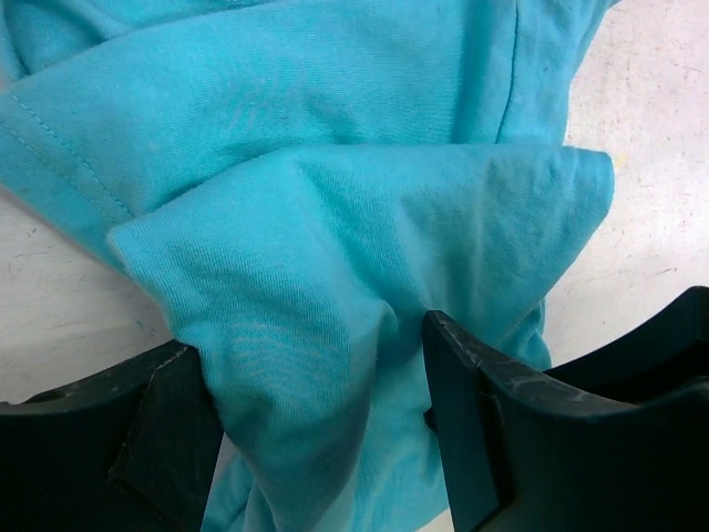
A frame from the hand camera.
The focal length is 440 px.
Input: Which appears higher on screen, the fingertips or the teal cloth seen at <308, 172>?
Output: In the picture, the teal cloth seen at <308, 172> appears higher than the fingertips.
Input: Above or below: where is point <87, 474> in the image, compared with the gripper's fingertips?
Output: Point <87, 474> appears below the gripper's fingertips in the image.
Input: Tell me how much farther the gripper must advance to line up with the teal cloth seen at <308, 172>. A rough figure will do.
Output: Along the gripper's pointing direction, the teal cloth seen at <308, 172> lies ahead of the fingertips by 0.02 metres.
